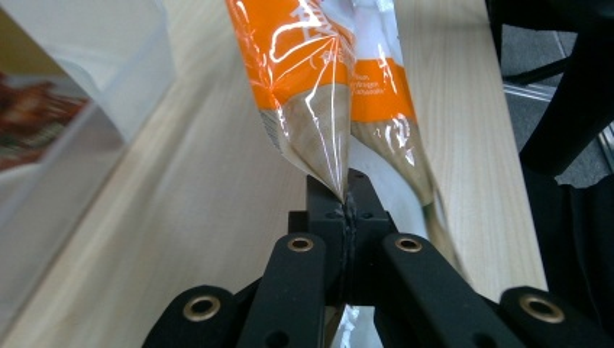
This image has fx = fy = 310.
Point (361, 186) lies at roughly 10.6 centimetres from the camera.
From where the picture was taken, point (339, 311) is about 8.3 centimetres away.
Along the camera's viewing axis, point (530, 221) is 19.4 centimetres out.
